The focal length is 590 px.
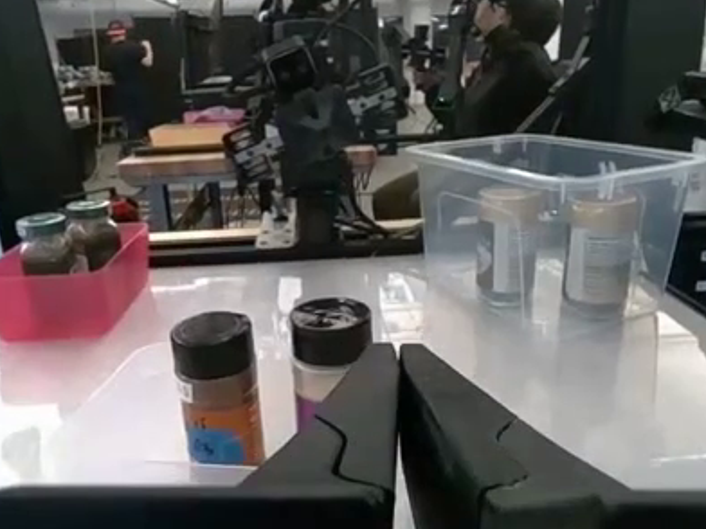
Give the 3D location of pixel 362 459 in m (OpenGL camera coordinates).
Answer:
(0.001, -0.021, -0.063)

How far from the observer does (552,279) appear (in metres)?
0.561

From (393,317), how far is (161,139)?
1604 millimetres

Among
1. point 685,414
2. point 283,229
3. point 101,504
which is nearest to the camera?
point 101,504

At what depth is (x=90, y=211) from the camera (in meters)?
0.618

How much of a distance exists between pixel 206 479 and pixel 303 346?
102 mm

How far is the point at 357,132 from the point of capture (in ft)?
1.922

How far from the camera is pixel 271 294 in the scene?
25.81 inches

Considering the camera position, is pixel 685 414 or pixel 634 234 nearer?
pixel 685 414

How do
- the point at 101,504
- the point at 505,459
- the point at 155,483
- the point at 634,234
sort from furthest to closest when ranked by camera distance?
1. the point at 634,234
2. the point at 155,483
3. the point at 505,459
4. the point at 101,504

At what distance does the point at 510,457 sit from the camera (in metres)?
0.064

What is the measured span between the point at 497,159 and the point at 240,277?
0.341 m

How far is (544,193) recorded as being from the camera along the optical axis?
488 mm

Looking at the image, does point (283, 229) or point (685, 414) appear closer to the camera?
point (685, 414)

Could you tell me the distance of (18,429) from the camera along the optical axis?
42.0cm

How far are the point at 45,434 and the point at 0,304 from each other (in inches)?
7.66

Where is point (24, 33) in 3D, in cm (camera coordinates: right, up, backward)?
(-173.8, 122.5, -305.7)

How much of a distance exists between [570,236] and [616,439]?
7.46 inches

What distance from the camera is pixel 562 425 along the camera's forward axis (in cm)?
40.0

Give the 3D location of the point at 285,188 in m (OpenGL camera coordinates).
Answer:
(-0.086, 0.097, -0.745)

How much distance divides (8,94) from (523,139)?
3.047m

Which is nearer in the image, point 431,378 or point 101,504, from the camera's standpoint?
point 101,504

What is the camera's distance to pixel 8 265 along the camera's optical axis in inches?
22.93
